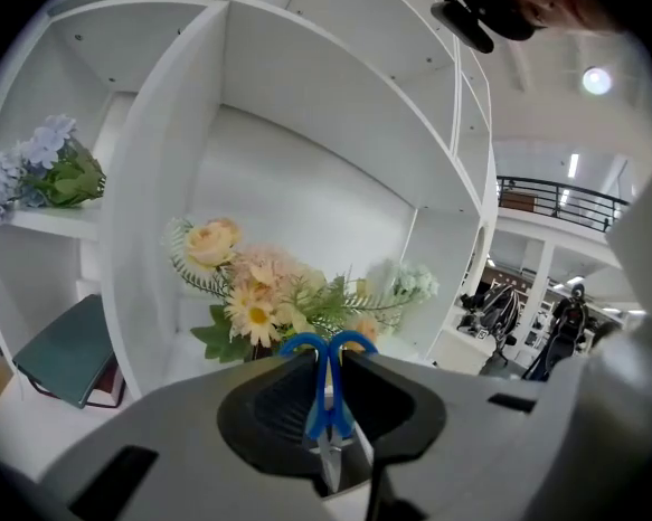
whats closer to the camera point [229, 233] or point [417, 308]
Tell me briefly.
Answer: Point [229, 233], by the look of it.
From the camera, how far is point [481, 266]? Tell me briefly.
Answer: It's about 1.410 m away.
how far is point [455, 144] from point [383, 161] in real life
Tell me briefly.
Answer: The distance is about 0.166 m.
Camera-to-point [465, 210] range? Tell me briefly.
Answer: Roughly 0.426 m.
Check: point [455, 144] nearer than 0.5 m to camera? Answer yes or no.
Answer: yes
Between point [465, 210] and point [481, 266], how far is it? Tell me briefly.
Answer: Approximately 1.572 m.
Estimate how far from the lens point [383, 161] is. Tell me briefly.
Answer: The depth is 0.363 m.
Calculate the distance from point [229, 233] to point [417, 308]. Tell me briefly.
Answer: Best guess: 0.606 m.
